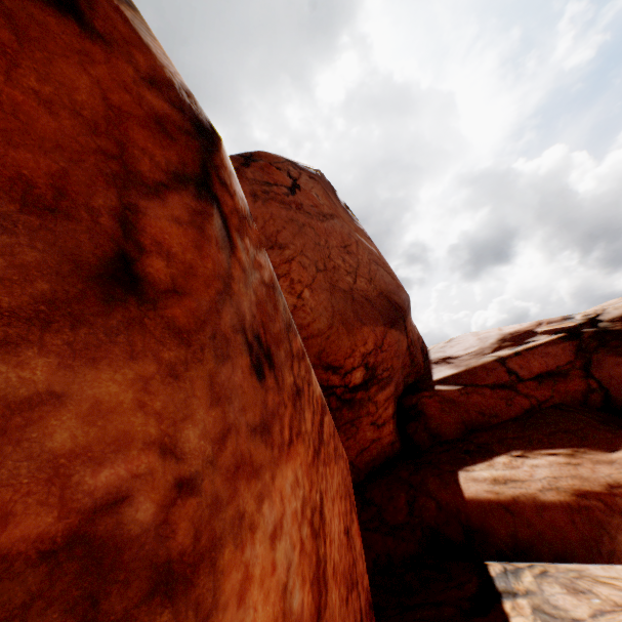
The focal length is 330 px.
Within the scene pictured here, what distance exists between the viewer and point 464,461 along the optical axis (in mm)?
9192

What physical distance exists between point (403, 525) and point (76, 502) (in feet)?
29.5

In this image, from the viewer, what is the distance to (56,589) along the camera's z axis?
918mm

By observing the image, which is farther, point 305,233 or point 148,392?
point 305,233

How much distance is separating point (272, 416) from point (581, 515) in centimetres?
865

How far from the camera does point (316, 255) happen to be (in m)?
9.81

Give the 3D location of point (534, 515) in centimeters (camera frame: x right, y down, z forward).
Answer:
(503, 462, 725)

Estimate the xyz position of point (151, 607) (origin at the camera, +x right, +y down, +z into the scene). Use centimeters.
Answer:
(-54, 100, 109)

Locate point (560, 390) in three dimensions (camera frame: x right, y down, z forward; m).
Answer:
(8.54, 2.75, 11.13)

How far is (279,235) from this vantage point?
8.89 metres

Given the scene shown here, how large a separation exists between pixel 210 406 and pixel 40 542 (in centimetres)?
73

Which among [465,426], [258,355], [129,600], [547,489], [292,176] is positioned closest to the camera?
[129,600]

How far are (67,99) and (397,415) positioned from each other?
1188cm

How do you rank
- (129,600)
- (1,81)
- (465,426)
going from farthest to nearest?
(465,426), (1,81), (129,600)

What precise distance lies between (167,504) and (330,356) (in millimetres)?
7983

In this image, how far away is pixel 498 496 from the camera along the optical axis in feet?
25.3

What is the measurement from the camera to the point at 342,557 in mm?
3409

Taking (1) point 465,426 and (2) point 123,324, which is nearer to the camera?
(2) point 123,324

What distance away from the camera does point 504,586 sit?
17.9ft

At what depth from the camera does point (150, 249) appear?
59.2 inches

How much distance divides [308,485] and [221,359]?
1654 mm

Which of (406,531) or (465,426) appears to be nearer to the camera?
(406,531)

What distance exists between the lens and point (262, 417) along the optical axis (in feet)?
6.91
